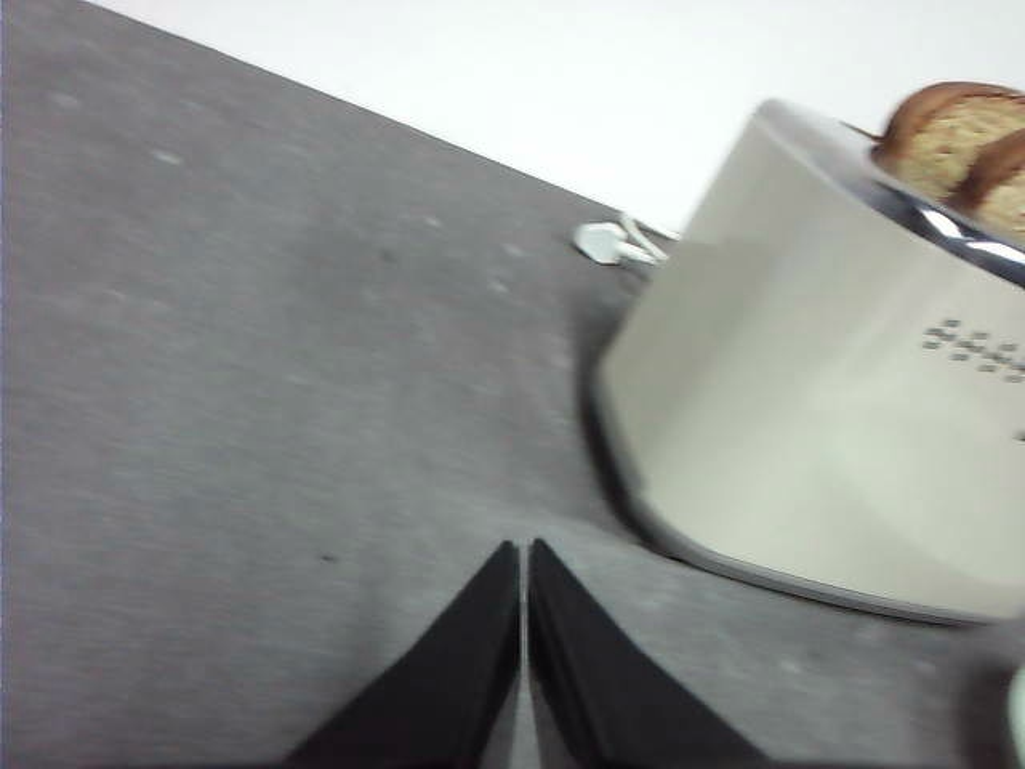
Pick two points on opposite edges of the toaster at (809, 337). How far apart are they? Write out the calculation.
Real span ≈ 21.7 cm
Endpoints: (809, 112), (809, 598)
Apparent span = 598 - 112 = 486 px
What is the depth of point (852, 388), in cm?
26.9
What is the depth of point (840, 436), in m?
0.28
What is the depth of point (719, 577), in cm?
34.4
